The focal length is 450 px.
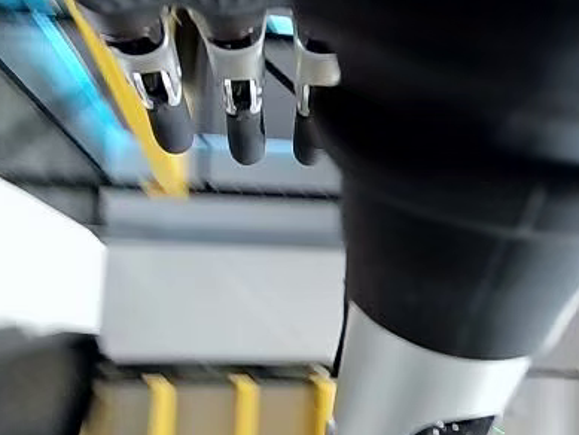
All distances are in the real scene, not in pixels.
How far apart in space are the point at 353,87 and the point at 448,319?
4.1cm

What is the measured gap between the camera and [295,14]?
0.067 meters

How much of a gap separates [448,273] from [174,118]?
0.134 metres

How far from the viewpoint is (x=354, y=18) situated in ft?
0.186

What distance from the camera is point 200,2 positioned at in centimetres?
8.1

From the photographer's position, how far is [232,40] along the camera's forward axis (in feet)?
0.496

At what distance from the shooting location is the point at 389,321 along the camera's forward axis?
0.082m

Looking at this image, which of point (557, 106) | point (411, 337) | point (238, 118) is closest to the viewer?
point (557, 106)

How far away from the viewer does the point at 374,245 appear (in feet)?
0.239

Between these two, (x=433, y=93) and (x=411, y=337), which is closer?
(x=433, y=93)

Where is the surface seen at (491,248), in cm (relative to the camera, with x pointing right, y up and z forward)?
(2.8, -0.4, 6.2)

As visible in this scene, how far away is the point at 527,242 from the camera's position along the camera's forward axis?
5.9cm

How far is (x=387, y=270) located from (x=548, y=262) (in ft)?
0.077

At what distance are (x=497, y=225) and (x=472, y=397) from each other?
0.163 feet

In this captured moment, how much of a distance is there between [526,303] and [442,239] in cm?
1.8

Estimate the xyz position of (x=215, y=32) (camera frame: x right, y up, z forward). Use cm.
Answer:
(-2.3, 5.7, 14.8)

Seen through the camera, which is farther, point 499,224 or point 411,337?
point 411,337

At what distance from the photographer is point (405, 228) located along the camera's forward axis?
0.066 metres

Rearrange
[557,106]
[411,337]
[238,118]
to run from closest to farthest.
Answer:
[557,106]
[411,337]
[238,118]

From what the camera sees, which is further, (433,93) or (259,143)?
(259,143)

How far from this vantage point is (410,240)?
0.068 metres

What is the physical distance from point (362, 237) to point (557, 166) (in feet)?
0.099

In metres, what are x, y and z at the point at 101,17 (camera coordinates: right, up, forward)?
(-0.037, 0.039, 0.095)
